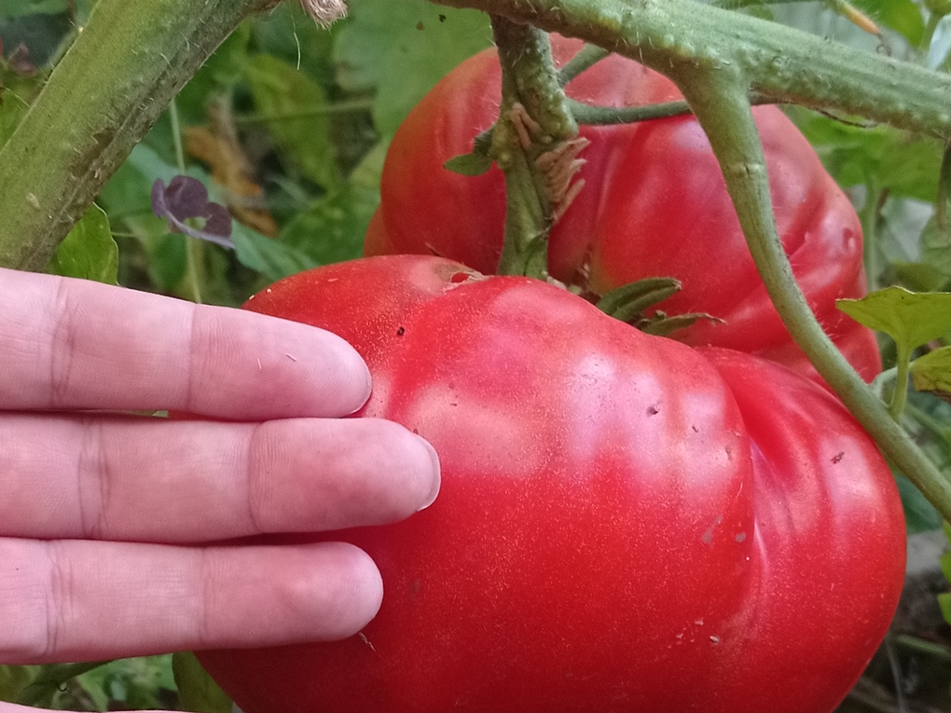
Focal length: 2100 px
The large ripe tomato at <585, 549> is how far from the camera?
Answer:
35.0 cm
